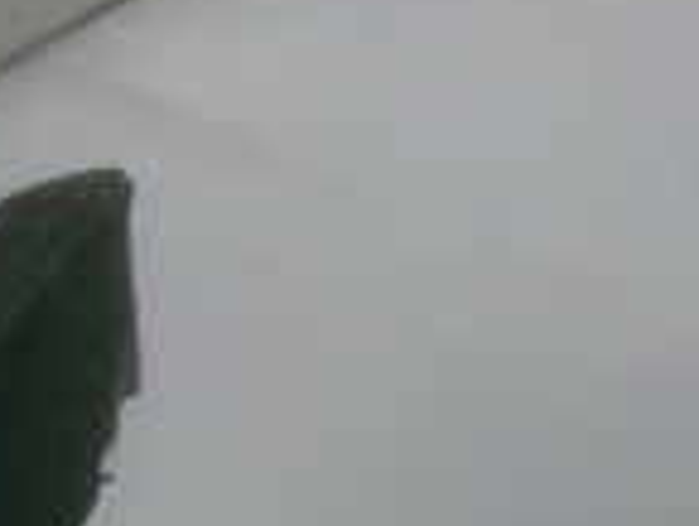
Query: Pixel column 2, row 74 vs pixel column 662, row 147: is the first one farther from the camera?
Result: yes
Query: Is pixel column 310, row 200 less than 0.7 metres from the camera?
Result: yes
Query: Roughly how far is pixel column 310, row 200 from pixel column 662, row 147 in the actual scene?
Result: 0.116 metres
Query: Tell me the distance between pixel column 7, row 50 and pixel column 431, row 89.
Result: 0.179 metres
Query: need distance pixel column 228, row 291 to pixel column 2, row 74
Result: 0.176 metres
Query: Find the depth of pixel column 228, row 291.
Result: 0.319 metres
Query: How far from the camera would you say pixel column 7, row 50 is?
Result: 0.430 metres
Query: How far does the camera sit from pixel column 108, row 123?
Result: 0.394 metres
